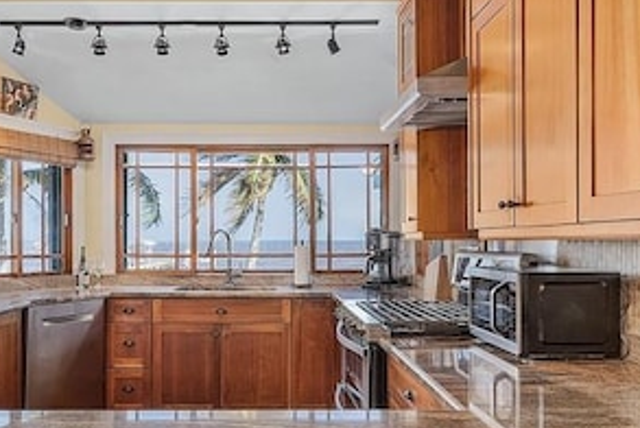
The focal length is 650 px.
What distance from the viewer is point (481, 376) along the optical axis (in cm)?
156

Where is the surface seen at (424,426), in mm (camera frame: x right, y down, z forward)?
(170, 351, 1062)

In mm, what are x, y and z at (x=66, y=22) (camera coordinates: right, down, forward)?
(-1360, -1016, 3470)

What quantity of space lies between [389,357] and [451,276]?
113cm

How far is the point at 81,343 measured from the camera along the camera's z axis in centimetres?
395

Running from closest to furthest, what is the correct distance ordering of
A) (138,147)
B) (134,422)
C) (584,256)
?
(134,422), (584,256), (138,147)

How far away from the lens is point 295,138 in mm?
4942

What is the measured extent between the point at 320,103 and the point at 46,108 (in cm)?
188

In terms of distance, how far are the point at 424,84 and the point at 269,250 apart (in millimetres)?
2775

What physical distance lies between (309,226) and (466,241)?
1.70m

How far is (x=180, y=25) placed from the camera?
11.8 feet

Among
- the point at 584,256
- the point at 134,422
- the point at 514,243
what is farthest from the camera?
the point at 514,243

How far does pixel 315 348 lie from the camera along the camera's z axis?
13.7ft

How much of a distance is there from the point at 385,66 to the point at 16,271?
2748 millimetres

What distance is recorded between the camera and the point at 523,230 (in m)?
1.79

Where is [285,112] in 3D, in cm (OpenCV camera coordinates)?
(-26, -73, 477)

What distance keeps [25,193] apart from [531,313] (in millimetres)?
3596

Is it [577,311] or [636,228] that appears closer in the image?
[636,228]

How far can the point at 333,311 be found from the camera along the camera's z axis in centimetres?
417

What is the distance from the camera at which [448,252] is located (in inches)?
149

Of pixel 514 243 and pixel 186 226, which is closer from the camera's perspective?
pixel 514 243

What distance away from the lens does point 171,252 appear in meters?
4.90

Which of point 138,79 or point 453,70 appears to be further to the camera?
point 138,79
